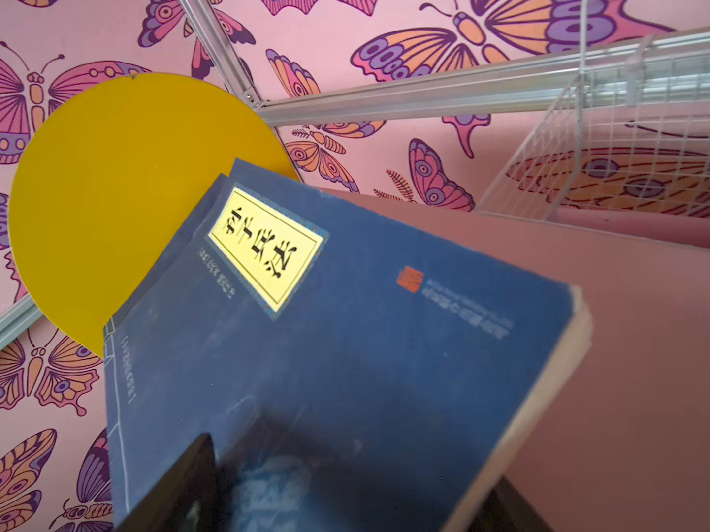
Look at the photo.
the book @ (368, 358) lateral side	right
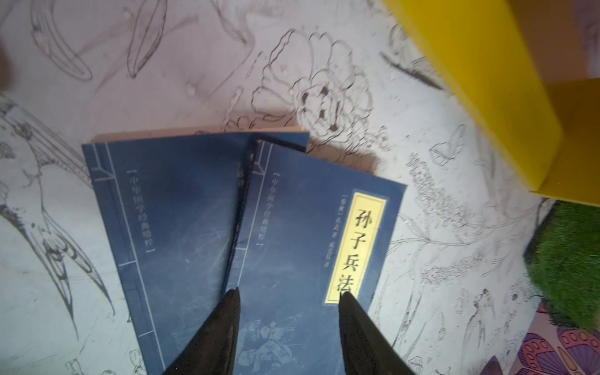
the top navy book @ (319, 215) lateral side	right
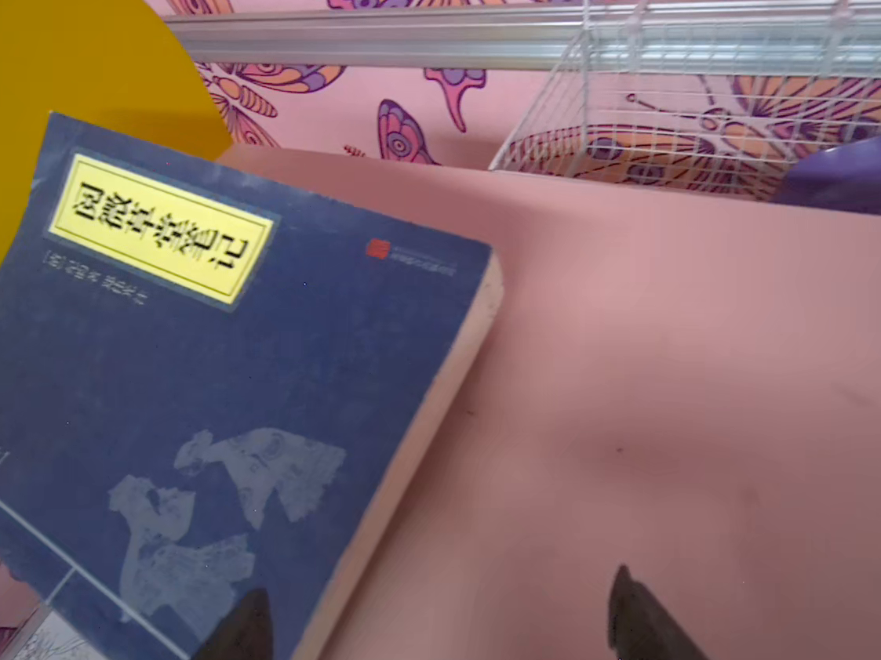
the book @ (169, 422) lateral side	left
